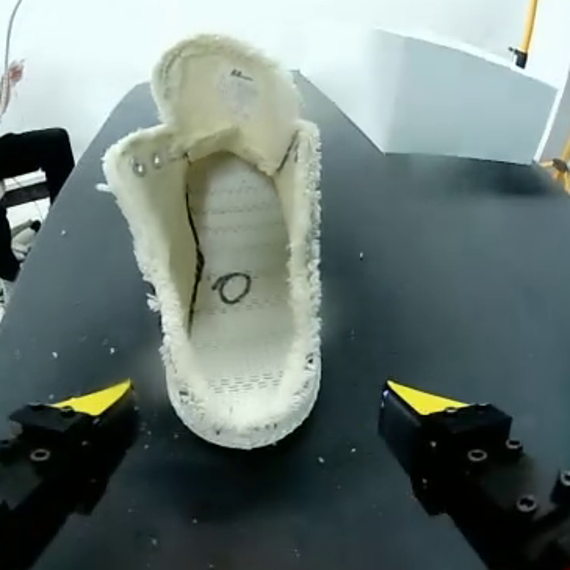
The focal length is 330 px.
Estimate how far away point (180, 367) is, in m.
0.124
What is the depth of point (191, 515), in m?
0.121
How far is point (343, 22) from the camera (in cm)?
34.4
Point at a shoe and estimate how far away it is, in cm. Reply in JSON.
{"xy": [230, 262], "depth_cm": 21.4}
